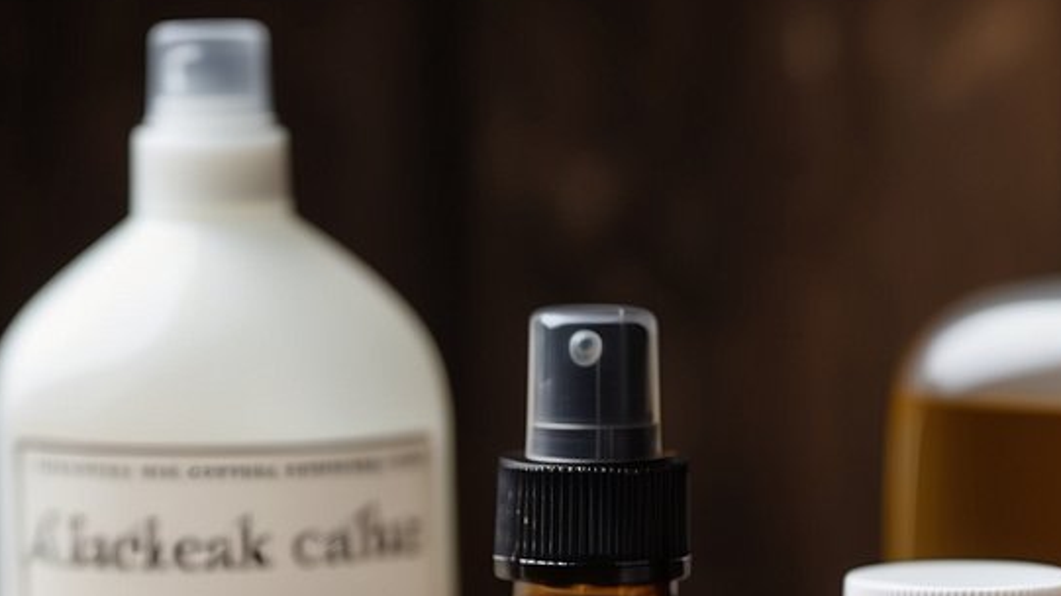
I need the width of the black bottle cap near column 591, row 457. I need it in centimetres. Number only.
2.6
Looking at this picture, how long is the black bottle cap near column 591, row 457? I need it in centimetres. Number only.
3.9
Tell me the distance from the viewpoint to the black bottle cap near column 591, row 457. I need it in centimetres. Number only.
61.9
